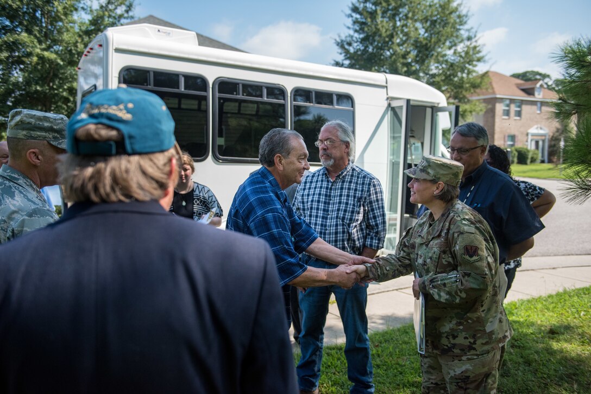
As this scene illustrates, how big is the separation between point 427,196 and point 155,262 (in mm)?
2151

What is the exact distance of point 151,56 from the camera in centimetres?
589

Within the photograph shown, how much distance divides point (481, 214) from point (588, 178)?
121 cm

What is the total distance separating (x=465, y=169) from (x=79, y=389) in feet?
10.4

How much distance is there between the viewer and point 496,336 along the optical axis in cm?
274

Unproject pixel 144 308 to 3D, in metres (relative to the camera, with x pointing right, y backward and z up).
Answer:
(-0.37, -1.08, -0.27)

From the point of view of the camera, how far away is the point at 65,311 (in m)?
1.06

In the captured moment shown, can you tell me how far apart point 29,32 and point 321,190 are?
11334 millimetres

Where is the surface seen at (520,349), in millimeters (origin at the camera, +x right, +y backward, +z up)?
(2393, -4742, -1629)

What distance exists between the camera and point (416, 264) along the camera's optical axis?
118 inches

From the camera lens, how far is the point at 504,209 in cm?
330

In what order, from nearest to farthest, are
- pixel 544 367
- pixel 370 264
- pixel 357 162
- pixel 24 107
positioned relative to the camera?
pixel 370 264 → pixel 544 367 → pixel 357 162 → pixel 24 107

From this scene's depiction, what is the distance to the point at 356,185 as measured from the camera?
397cm

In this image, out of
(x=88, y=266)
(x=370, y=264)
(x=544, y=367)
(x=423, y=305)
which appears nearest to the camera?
(x=88, y=266)

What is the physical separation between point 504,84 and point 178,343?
56.8 m

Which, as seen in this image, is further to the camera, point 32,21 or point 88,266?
point 32,21

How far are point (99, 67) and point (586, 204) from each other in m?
20.1

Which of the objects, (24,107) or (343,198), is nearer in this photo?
(343,198)

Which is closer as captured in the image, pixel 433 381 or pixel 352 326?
pixel 433 381

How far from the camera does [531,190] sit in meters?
4.14

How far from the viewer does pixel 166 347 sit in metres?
1.09

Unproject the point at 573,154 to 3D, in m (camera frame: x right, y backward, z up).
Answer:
(2.30, -3.69, 0.35)

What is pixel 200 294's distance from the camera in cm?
112
